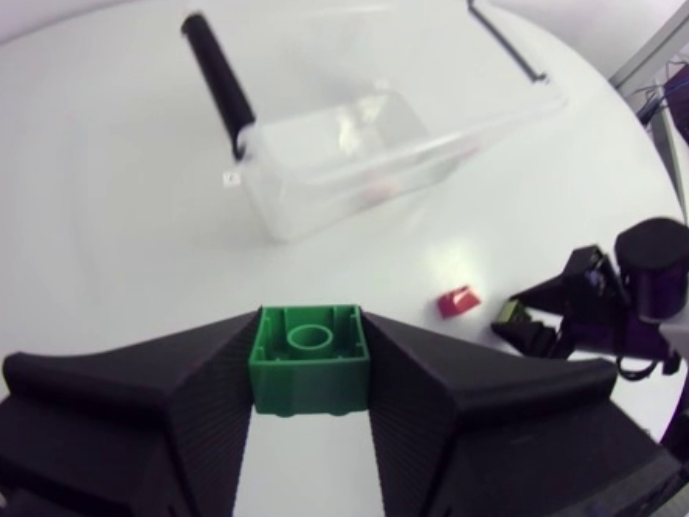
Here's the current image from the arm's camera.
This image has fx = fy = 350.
> What depth does the camera see the spot at (69, 329) at? (Unit: inches) A rough figure will do. Tell me briefly.
The camera is 10 in from the spot at (69, 329).
> Quick check: how far is the spot at (224, 207) from the spot at (176, 72)? (Unit: inches) A rough figure will do. Tell me briefly.
About 8 in, straight-line.
> what depth is the spot at (492, 277) at
(Unit: inches) A rough figure will do. Tell me briefly.
15 in from the camera.
